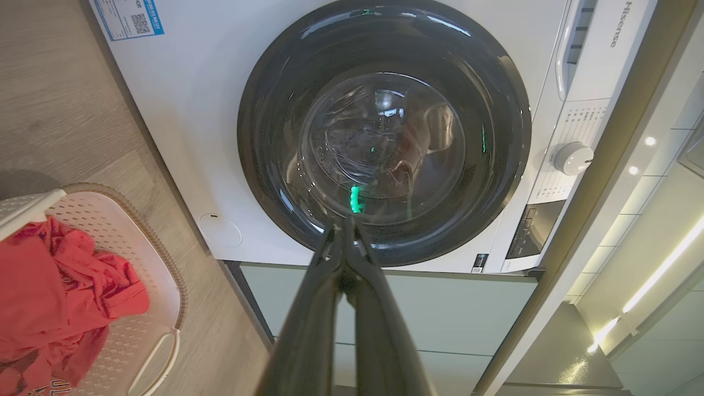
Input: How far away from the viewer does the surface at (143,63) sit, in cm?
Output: 45.0 centimeters.
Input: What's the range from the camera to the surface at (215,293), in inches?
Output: 31.2 inches.
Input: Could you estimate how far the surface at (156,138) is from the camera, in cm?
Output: 53.6 centimeters.
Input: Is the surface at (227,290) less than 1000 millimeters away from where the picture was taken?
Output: Yes.
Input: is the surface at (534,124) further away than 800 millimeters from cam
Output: No.
